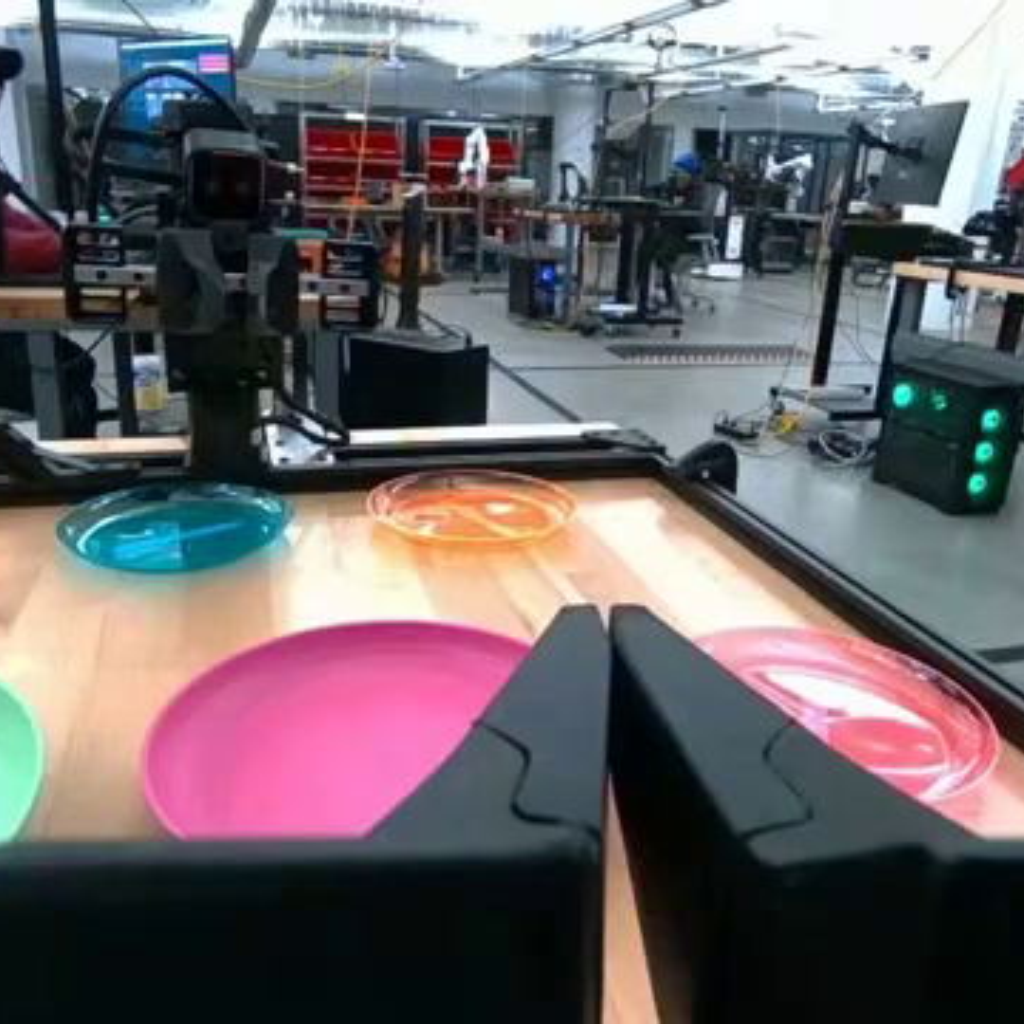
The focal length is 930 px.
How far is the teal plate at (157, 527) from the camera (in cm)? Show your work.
Actual size ≈ 15.1 cm
Edge pixels: (58, 527), (285, 527)
Size in pixels = 285 - 58 = 227 px
Depth = focal length × actual size / size in pixels = 930 × 15.1 / 227 = 61.9 cm
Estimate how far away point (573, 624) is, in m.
0.099
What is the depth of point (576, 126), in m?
4.902
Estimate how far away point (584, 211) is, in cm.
488.8
